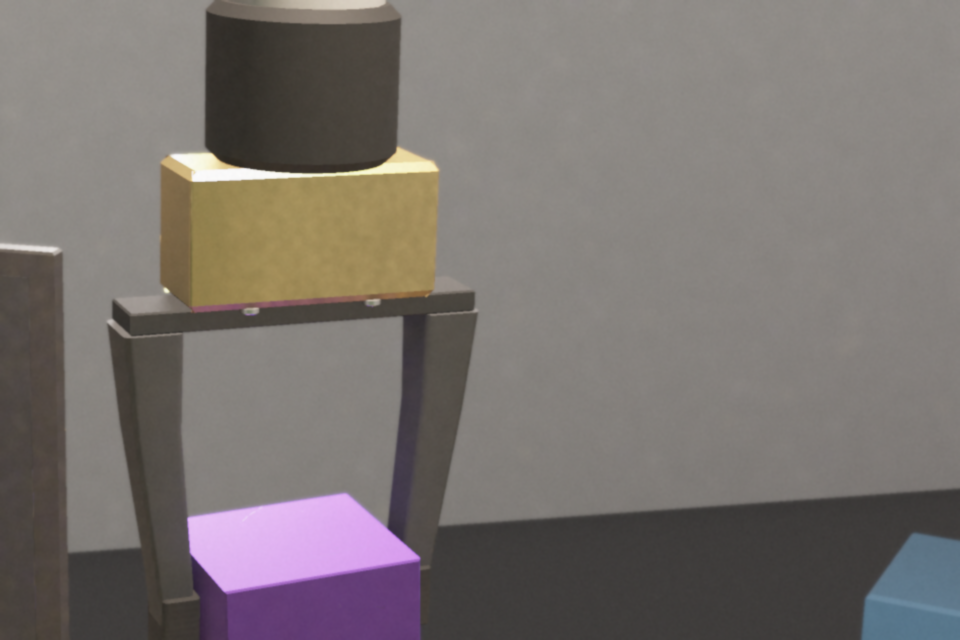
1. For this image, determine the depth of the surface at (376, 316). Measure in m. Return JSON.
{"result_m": 0.54}
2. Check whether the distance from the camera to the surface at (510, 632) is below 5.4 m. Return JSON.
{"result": true}
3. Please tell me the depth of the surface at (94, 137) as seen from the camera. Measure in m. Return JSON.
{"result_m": 3.91}
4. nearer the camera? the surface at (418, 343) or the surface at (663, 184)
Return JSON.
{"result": "surface at (418, 343)"}
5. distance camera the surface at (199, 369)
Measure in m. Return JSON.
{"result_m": 4.09}
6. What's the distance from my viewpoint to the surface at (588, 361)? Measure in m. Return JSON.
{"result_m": 4.34}
